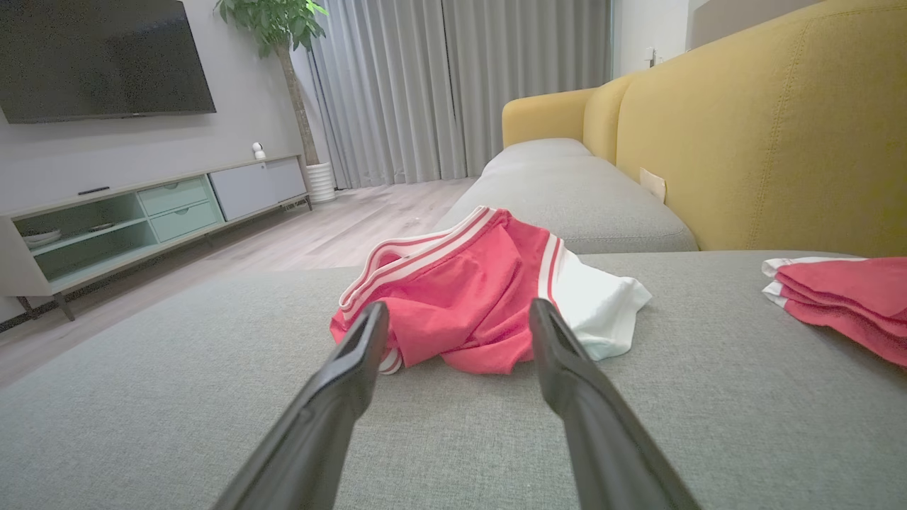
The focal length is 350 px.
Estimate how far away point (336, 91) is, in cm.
381.0
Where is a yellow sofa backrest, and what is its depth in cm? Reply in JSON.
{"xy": [763, 119], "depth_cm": 49.0}
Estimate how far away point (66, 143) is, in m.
1.703
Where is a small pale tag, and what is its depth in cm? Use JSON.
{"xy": [650, 181], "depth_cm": 98.3}
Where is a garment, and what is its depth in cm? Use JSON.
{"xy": [458, 278], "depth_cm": 29.8}
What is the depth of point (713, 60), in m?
0.649
